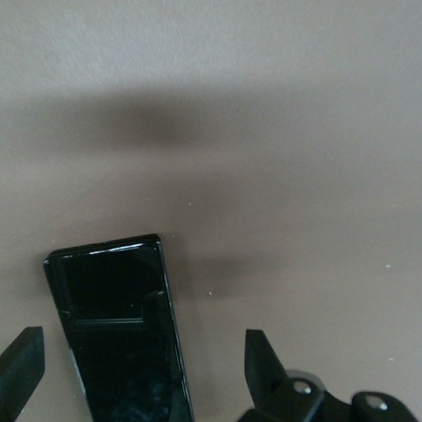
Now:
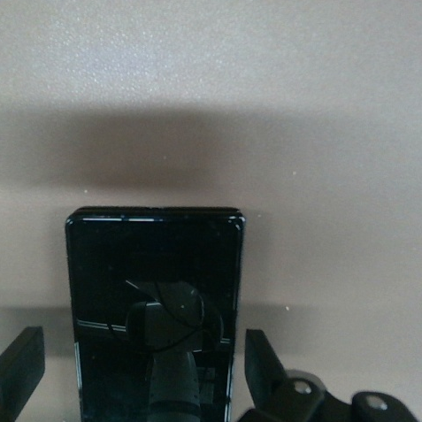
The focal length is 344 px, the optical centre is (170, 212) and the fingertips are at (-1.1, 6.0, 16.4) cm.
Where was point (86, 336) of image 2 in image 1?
[83, 332]
